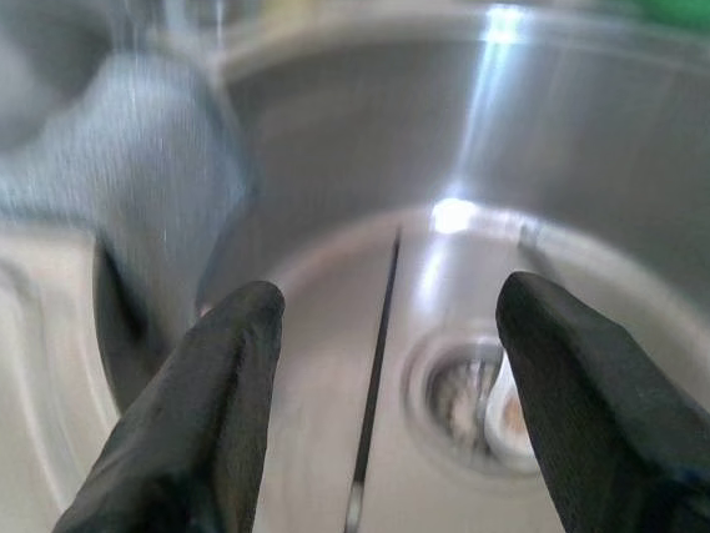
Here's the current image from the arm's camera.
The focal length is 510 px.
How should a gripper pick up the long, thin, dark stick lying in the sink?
Close the fingers gently across its narrow width near the middle, then lift it straight up.

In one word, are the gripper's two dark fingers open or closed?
Open

is the point at <72, 436> further away than 30 cm from cam
nope

Work out how far the point located at <371, 398> is from the camera's viewpoint. Roughly is fine.
34 cm

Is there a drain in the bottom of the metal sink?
Yes, there is a round drain in the bottom of the sink.

